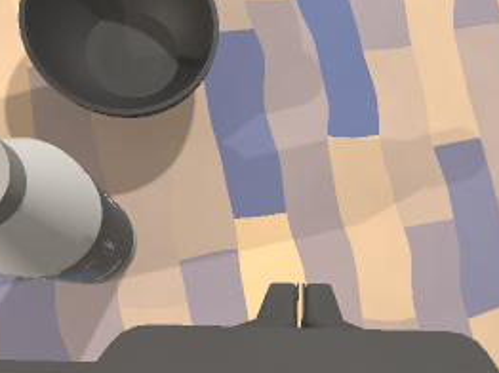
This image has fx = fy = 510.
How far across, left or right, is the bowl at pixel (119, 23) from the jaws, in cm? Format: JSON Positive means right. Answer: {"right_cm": -11.2}
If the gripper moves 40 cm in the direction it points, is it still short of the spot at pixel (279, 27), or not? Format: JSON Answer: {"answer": false}
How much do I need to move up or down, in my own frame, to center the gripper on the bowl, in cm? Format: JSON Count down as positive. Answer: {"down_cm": -9.7}
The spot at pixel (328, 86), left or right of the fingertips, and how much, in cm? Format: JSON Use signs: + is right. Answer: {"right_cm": 1.7}
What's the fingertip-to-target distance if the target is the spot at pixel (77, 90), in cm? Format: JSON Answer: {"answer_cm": 21.9}
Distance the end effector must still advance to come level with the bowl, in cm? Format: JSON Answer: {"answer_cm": 20.5}
